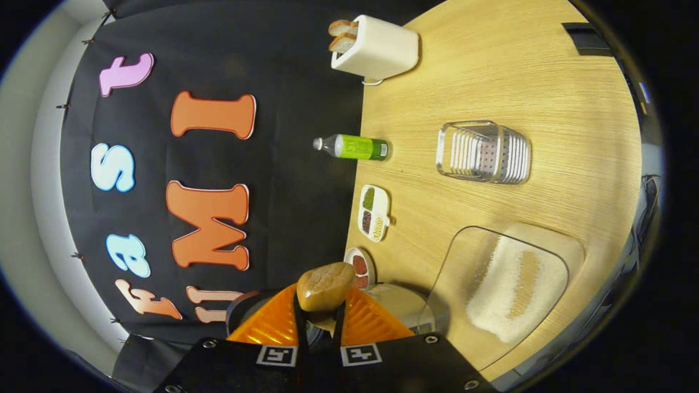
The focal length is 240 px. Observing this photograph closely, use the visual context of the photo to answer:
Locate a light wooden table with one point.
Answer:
(501, 61)

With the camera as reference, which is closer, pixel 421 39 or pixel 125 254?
pixel 421 39

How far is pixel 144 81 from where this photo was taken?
48.1 centimetres

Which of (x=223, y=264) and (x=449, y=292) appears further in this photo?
(x=223, y=264)

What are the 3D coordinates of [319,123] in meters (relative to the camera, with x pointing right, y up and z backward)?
(-0.100, 0.289, -0.767)

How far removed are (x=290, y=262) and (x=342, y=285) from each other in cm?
81.6

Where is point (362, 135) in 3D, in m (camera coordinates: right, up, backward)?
(0.051, 0.239, -0.783)

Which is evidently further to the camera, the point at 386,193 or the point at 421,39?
the point at 386,193

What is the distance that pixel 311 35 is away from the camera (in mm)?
655

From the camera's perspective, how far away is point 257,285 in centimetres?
83.5

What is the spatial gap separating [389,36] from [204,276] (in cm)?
107.6

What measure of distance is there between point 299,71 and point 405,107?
43.0 centimetres

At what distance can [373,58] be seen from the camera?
0.410 metres

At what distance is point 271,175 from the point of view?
75.2cm

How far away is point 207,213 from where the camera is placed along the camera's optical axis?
2.271 feet

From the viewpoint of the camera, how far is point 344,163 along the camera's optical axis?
32.86 inches

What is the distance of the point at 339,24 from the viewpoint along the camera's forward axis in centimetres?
36.5

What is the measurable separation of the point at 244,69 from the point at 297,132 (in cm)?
32.9
